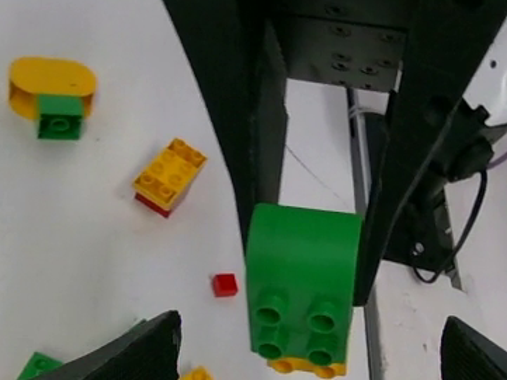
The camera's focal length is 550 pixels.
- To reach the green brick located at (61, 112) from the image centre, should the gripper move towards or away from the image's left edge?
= towards
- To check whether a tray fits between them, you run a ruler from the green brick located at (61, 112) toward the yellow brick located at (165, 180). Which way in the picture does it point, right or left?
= right
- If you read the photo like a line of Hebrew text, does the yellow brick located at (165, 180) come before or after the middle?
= after
